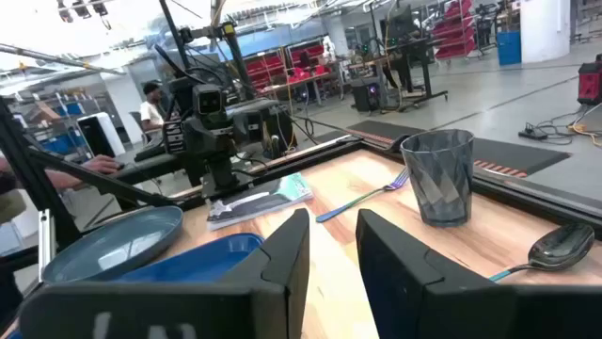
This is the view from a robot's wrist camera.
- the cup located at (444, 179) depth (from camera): 38.0 cm
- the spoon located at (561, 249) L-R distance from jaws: 24.4 cm right
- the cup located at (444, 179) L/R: right
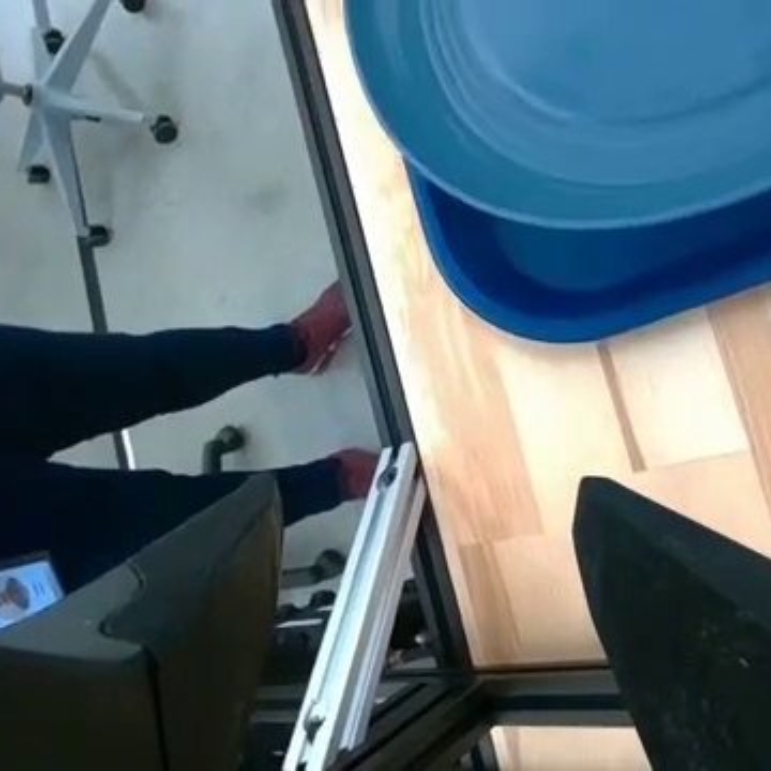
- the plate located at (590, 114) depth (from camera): 28.1 cm
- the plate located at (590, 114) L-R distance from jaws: 7.7 cm right
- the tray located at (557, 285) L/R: right
